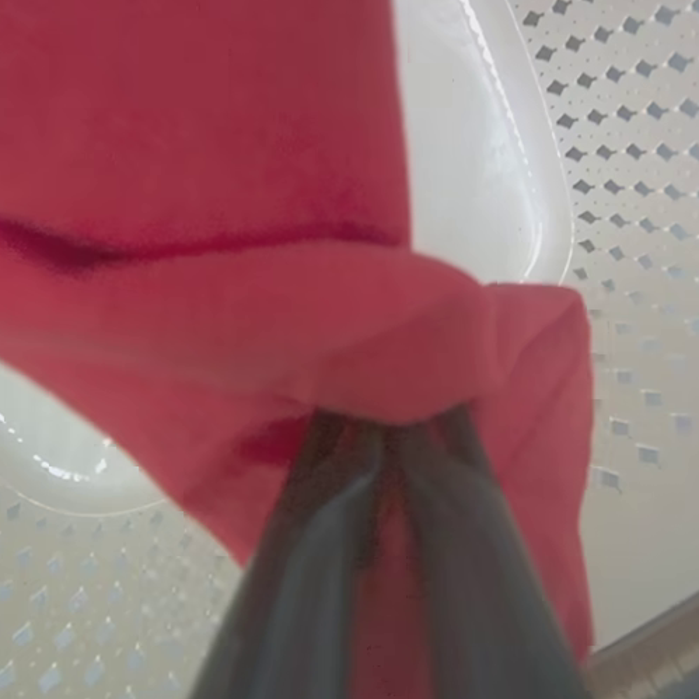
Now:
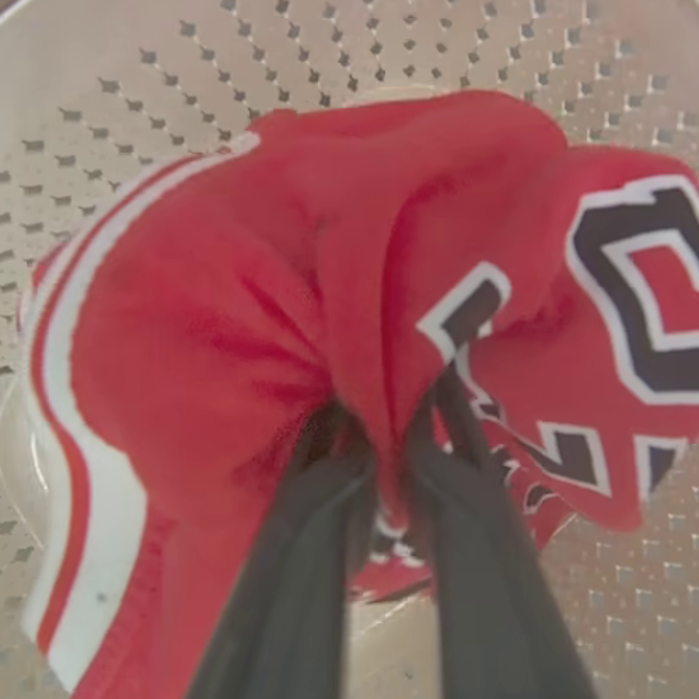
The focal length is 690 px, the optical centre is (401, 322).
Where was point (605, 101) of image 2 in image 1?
out of view
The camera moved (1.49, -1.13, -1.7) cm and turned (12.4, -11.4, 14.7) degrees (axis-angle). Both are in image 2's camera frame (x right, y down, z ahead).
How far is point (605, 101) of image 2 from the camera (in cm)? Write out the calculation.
In image 1: out of view, so can't triangulate
Depth by eye ≈ 23.1 cm
